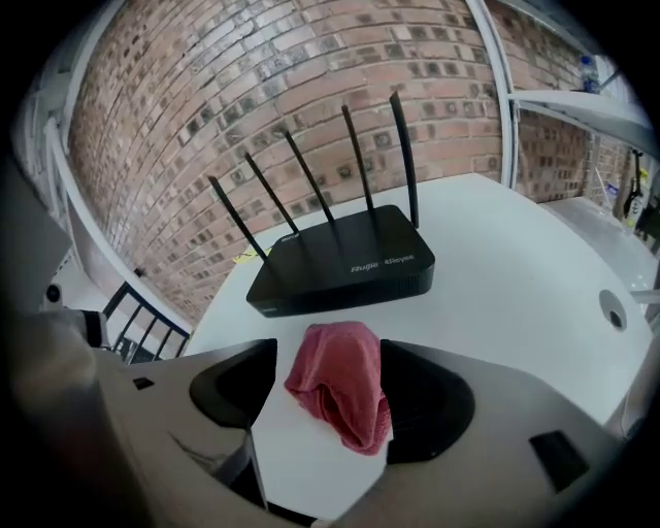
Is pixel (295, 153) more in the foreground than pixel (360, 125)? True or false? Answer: True
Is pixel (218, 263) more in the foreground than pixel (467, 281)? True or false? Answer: False
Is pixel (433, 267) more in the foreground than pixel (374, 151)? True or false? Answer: True
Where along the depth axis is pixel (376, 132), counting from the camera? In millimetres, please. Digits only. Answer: 346
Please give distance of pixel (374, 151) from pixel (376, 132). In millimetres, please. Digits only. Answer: 53
